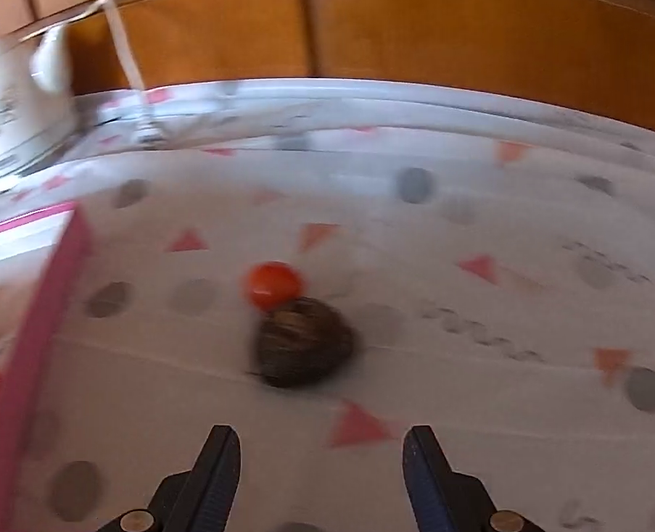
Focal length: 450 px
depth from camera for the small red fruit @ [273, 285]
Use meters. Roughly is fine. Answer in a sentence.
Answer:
In this image, the depth of the small red fruit @ [273, 285] is roughly 0.22 meters.
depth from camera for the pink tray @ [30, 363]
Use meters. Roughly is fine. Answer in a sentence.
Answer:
In this image, the depth of the pink tray @ [30, 363] is roughly 0.19 meters.
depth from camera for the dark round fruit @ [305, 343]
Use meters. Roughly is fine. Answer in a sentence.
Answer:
In this image, the depth of the dark round fruit @ [305, 343] is roughly 0.19 meters.
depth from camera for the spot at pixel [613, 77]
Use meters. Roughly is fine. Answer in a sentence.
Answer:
In this image, the depth of the spot at pixel [613, 77] is roughly 0.34 meters.
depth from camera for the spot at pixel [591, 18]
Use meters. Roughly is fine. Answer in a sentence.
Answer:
In this image, the depth of the spot at pixel [591, 18] is roughly 0.31 meters.
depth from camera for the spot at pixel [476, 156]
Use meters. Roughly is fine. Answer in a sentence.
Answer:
In this image, the depth of the spot at pixel [476, 156] is roughly 0.30 meters.
